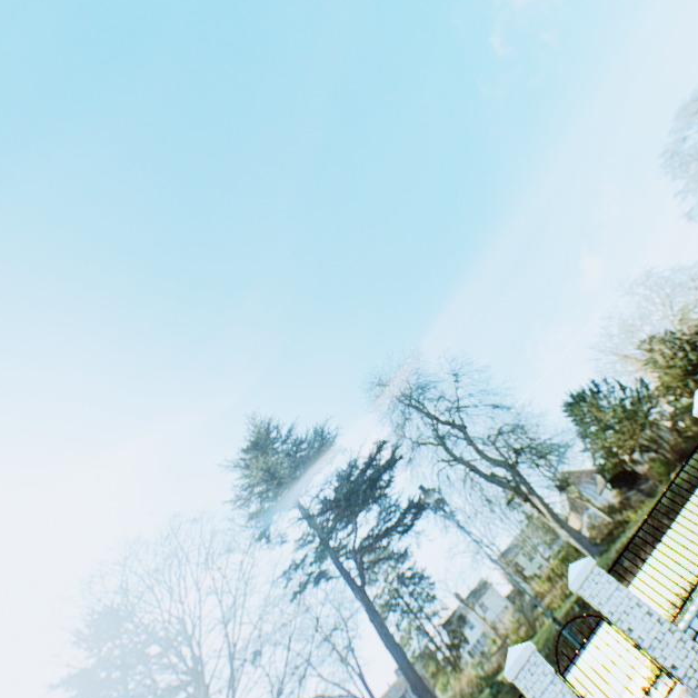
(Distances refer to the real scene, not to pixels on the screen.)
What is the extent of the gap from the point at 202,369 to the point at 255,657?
4685 centimetres

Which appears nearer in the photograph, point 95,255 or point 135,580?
point 135,580

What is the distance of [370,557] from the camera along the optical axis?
199ft

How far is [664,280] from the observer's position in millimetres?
50936

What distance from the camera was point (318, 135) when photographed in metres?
61.6

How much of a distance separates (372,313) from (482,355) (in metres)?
21.7

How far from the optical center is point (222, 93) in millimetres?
57855

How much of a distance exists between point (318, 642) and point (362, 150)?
8102 cm

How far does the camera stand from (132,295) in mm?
63243

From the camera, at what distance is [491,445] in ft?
203

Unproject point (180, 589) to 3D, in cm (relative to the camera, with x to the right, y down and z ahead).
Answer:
(-2686, 3835, 5673)

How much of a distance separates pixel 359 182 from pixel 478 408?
1810 inches

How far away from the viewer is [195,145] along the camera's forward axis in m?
60.5

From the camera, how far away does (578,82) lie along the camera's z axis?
5020 cm

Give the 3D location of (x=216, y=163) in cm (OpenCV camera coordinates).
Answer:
(-2318, -3232, 6205)

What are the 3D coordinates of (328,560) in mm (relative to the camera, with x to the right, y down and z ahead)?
(-3543, 36417, 61235)

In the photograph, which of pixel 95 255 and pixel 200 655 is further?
pixel 95 255

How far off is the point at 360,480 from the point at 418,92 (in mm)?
66637

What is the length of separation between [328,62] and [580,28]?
3547 centimetres

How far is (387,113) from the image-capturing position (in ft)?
195

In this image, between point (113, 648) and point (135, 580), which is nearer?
point (113, 648)
